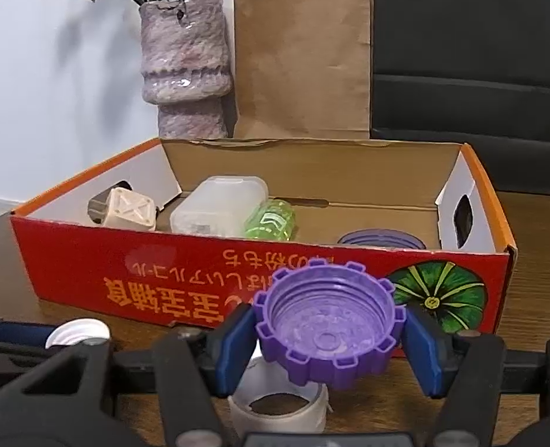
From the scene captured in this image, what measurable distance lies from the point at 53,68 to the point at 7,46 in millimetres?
199

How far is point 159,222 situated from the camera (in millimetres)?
440

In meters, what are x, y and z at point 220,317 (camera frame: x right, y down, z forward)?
(-0.033, 0.056, 0.256)

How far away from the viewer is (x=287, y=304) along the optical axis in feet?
0.500

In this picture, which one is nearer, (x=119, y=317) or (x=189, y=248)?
(x=189, y=248)

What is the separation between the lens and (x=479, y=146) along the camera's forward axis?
459 millimetres

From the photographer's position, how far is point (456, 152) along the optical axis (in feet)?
1.278

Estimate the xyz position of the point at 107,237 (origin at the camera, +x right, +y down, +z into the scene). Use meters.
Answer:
(-0.102, 0.009, 0.253)

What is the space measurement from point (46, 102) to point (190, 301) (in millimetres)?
831

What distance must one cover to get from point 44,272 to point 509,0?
1.708 feet

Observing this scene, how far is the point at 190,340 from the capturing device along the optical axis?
105mm

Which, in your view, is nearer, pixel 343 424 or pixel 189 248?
pixel 343 424

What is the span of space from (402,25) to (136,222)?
355 millimetres

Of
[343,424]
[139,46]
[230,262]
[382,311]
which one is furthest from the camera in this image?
[139,46]

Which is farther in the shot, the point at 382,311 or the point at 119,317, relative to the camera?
the point at 119,317

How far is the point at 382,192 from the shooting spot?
0.428m

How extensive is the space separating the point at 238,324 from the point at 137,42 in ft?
2.399

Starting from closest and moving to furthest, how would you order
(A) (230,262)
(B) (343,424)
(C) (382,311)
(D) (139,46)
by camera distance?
1. (C) (382,311)
2. (B) (343,424)
3. (A) (230,262)
4. (D) (139,46)

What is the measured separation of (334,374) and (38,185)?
1.056m

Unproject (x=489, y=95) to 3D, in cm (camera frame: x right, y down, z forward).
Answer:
(23.9, -14.5, 43.5)

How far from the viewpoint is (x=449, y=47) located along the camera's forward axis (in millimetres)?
436

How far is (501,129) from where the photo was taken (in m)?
0.442

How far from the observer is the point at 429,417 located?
19.0 cm
